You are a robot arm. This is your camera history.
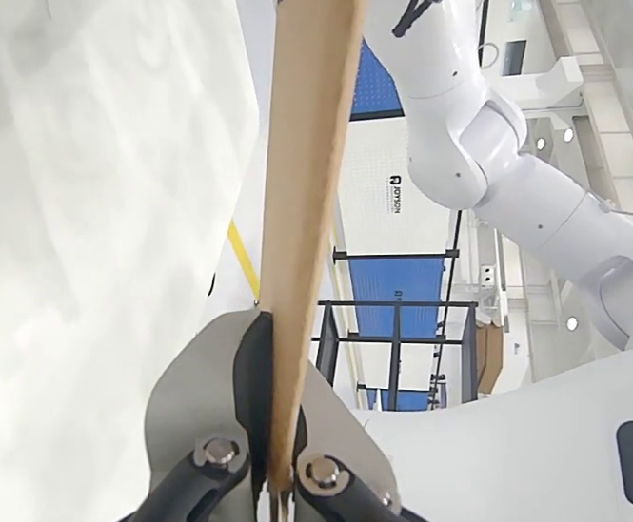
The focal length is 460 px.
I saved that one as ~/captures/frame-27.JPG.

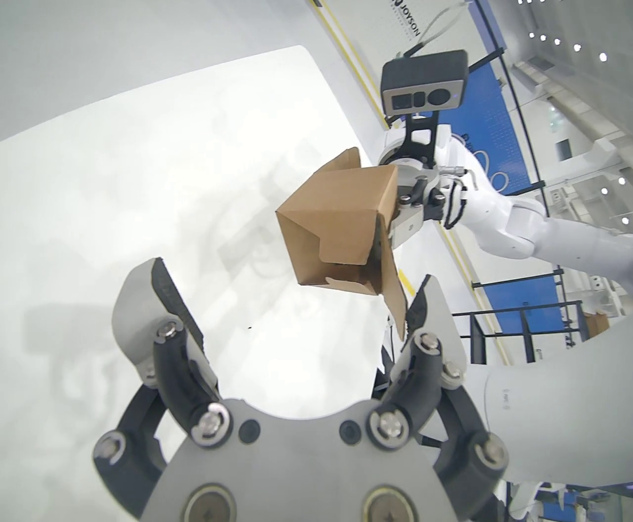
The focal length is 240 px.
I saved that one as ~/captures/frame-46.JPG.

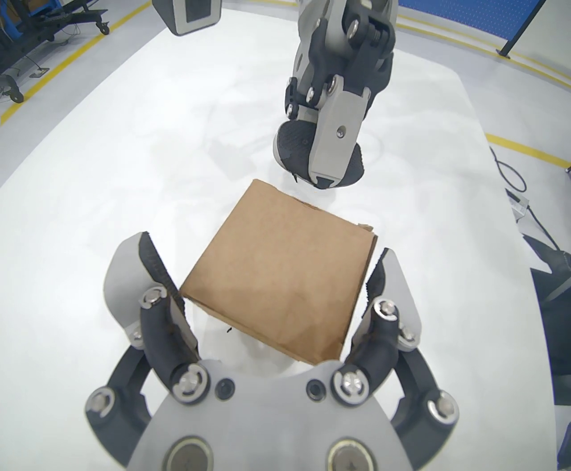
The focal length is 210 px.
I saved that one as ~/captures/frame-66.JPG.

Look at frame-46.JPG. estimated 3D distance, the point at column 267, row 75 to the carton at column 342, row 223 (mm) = 424
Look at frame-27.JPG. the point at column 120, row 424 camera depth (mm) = 327
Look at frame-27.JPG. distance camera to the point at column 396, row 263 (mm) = 3966
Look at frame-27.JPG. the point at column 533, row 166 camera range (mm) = 548
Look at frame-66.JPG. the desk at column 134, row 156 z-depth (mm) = 234
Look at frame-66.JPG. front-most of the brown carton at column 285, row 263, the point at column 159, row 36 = brown carton at column 285, row 263
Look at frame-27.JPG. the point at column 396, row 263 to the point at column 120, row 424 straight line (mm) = 3731
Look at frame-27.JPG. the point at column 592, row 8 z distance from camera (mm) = 5656
